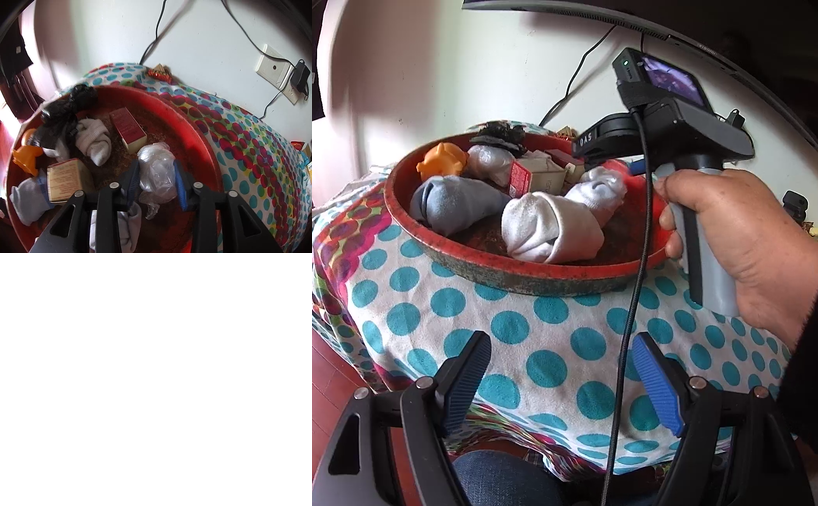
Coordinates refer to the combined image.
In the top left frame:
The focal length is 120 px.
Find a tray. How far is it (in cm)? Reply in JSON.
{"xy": [195, 126], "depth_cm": 15.5}
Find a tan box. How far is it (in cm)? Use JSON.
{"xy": [66, 179], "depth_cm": 8.7}
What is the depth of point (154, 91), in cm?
25.9
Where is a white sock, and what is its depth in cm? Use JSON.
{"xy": [96, 140], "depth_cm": 13.8}
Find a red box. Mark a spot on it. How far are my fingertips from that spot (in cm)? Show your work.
Where the fingertips would meet: at (156, 165), depth ≈ 12.9 cm
Red box: at (128, 128), depth ≈ 15.4 cm
Forward = object depth - fingertip depth = 15.4 - 12.9 = 2.5 cm
Right of the fingertips ≈ -3.6 cm
Down from the fingertips ≈ -4.2 cm
Distance = √(forward² + right² + down²) = √(2.5² + (-3.6)² + (-4.2)²) = 6.1 cm
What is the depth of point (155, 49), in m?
0.258
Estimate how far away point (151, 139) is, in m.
0.181
